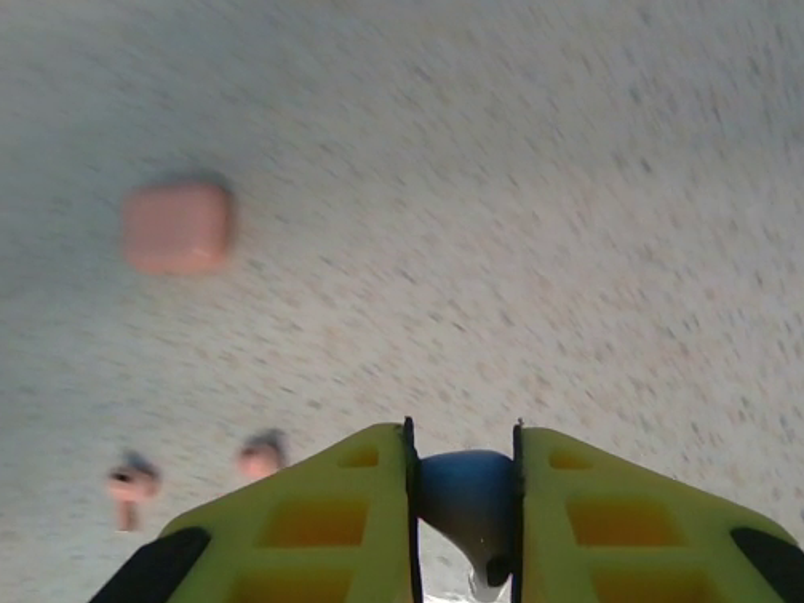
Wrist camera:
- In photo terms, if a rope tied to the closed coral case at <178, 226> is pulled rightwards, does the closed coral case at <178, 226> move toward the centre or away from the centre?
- Toward the centre.
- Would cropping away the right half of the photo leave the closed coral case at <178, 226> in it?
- Yes.
